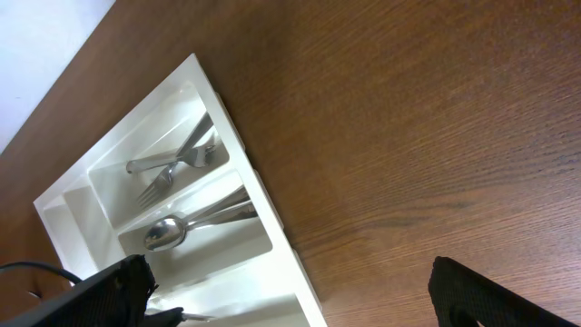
Could you work out how far sideways the hand must move to line up with the utensil at pixel (168, 231), in m? Just the number. Count right as positive.
Answer: -0.165
